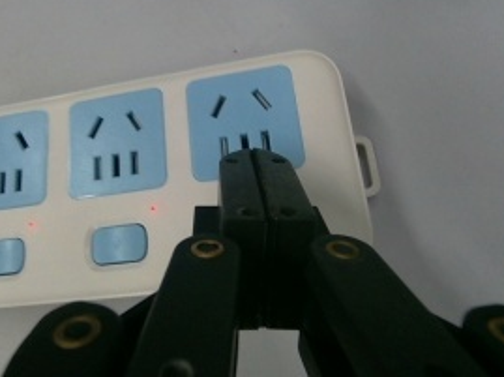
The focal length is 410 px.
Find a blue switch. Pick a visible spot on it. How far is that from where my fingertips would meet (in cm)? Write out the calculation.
Where the fingertips would meet: pixel (241, 175), depth ≈ 11.2 cm
Blue switch: pixel (0, 252), depth ≈ 13.2 cm
Forward = object depth − fingertip depth = 13.2 − 11.2 = 2.0 cm
Right of the fingertips ≈ -7.7 cm
Down from the fingertips ≈ 2.6 cm
Straight-line distance = √(forward² + right² + down²) = √(2.0² + (-7.7)² + 2.6²) = 8.4 cm
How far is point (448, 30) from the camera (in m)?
0.150
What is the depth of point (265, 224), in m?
0.071
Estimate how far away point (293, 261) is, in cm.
7.2
